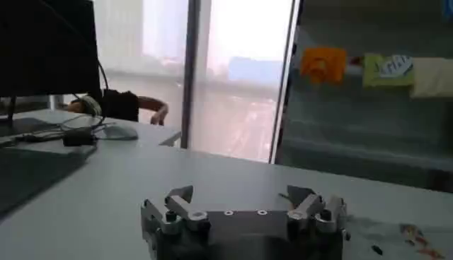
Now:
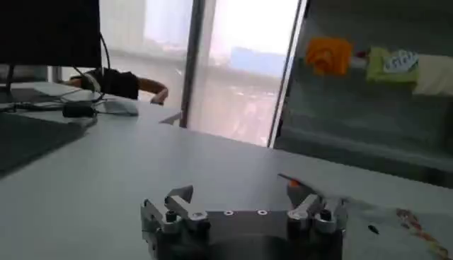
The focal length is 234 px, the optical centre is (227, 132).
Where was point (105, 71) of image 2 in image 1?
[105, 92]
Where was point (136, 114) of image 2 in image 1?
[135, 138]
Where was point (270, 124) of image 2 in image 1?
[271, 133]
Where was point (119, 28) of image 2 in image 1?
[117, 48]
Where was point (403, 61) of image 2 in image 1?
[397, 65]
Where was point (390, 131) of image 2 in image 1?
[391, 134]
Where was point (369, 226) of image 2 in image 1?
[373, 246]
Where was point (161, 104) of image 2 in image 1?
[161, 122]
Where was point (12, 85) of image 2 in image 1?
[14, 116]
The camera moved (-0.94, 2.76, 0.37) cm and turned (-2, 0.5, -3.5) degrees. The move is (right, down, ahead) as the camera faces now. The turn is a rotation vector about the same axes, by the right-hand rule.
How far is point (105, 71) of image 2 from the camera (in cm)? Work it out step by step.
Match in image 1: (105, 92)
Lens distortion: small
Corrected for the turn = (105, 92) rotated by (2, -0.5, 3.5) degrees = (104, 76)
Parallax in y = 76 − 71 = 5 px, too small to triangulate
Depth by eye ≈ 160.5 cm
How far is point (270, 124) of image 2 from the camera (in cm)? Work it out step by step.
Match in image 1: (271, 133)
Lens distortion: small
Corrected for the turn = (271, 133) rotated by (2, -0.5, 3.5) degrees = (269, 127)
Parallax in y = 127 − 124 = 3 px, too small to triangulate
Depth by eye ≈ 170.2 cm
